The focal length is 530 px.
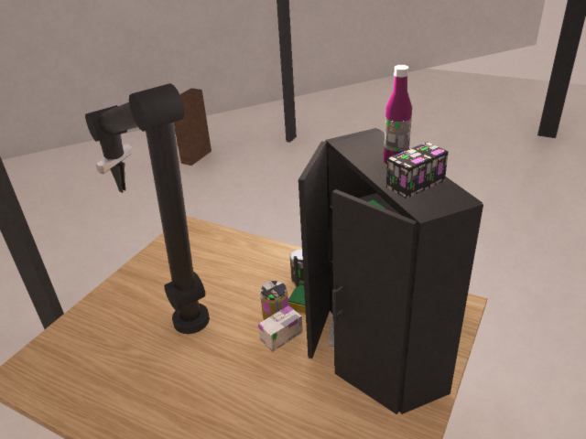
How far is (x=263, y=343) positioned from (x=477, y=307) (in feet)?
2.327

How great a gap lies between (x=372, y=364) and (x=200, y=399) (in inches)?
19.52

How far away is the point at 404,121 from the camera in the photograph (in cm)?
120.4

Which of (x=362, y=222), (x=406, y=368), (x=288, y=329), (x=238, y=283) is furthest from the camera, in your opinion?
(x=238, y=283)

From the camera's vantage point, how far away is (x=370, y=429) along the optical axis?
4.521 ft

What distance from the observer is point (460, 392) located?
7.384 ft

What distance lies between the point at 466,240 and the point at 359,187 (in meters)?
0.438

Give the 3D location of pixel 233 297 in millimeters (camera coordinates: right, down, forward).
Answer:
(-209, 272, 1831)

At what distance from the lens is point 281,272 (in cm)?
193.3

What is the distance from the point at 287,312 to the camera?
1653 millimetres

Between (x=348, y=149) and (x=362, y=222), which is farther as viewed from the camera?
(x=348, y=149)

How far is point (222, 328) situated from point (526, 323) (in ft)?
5.310

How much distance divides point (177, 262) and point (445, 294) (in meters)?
0.763

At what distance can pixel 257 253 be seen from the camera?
6.667 feet

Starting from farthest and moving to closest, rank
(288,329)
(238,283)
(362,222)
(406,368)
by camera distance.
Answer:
(238,283) → (288,329) → (406,368) → (362,222)

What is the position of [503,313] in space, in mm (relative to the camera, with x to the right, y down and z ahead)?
(1048, 468, 2626)

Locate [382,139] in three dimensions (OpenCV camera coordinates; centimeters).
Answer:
(23.6, -21.2, 139.3)

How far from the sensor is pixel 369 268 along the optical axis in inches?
47.85

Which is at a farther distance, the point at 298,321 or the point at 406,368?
the point at 298,321

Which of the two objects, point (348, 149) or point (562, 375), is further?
point (562, 375)

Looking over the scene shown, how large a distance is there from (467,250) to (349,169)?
0.434 m

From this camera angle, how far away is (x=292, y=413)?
143.0 centimetres

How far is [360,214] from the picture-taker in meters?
1.156
